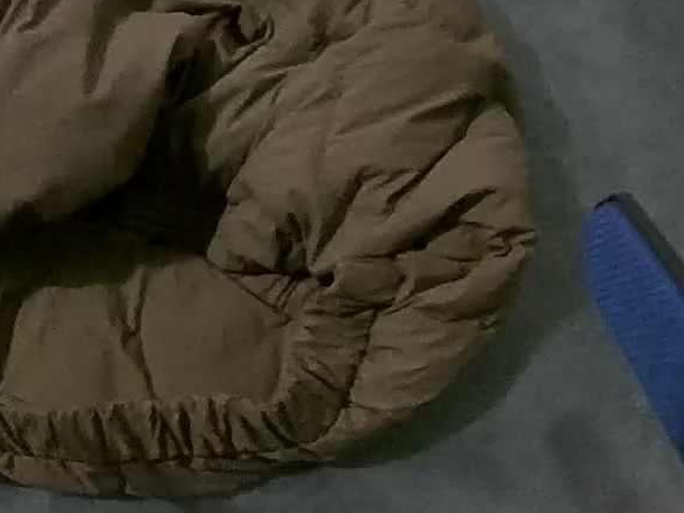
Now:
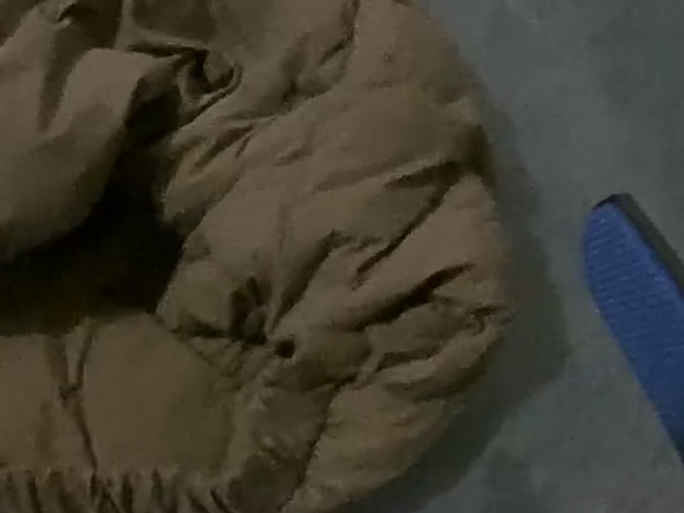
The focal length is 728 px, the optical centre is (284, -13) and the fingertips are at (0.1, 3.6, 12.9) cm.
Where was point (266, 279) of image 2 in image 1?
[304, 215]
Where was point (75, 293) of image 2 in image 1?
[127, 243]
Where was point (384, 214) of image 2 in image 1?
[411, 147]
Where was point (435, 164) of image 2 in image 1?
[459, 98]
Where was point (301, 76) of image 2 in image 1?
[330, 24]
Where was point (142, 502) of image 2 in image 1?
[198, 429]
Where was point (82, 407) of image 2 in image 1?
[141, 347]
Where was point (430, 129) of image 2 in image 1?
[452, 65]
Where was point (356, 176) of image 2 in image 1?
[383, 114]
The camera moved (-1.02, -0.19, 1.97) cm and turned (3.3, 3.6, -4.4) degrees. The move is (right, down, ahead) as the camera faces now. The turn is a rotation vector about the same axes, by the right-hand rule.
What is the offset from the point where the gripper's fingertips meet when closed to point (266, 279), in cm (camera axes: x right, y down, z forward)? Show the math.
In image 1: (304, 215)
Lens distortion: large, but it mostly cancels out here
Without the rotation = (304, 215) rotated by (-3.3, -3.6, 4.4) degrees = (239, 261)
Shift in x = 239 - 266 = -27 px
Pixels from centre = 239 - 284 = -45 px
Depth = (focal length · move right - pixels from centre · move ahead) / shift = (728 · (-1.02) - (-45) · 1.97) / (-27) = (-742.56 - (-88.65)) / (-27) = -653.91 / (-27) = 24.2 cm
Right of the camera ≈ -0.6 cm
Down from the camera ≈ 10.3 cm
From the fingertips = (right, down, depth) - fingertips = (-0.6, 10.3, 24.2) - (0.1, 3.6, 12.9) = (-0.7, 6.7, 11.3) cm
Is that point where the fingertips would close? no
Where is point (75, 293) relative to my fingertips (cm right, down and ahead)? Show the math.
In image 1: (127, 243)
Lens distortion: too large to triangulate
Depth by eye ≈ 27.4 cm
Right of the camera ≈ -8.7 cm
Down from the camera ≈ 12.7 cm
From the fingertips = (right, down, depth) - fingertips = (-8.7, 12.7, 27.4) - (0.1, 3.6, 12.9) = (-8.8, 9.1, 14.5) cm
Is that point where the fingertips would close? no
